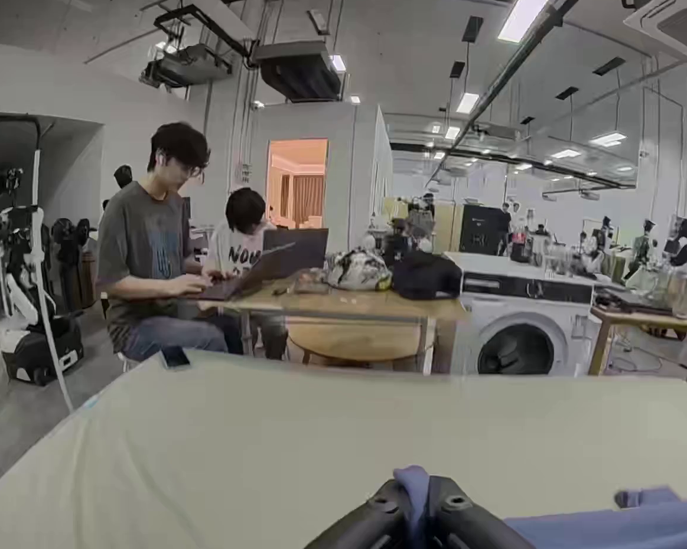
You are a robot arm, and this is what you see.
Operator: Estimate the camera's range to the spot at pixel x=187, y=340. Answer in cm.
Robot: Approx. 114.8 cm
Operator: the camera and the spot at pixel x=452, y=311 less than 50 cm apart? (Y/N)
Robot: N
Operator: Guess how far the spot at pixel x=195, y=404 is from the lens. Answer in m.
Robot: Approx. 0.761 m
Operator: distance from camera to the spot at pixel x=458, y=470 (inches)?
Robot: Approx. 20.9 in
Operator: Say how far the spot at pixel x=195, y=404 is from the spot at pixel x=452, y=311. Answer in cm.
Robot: Approx. 83.0 cm
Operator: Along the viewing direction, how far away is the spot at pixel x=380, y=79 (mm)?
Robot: Approx. 7425 mm
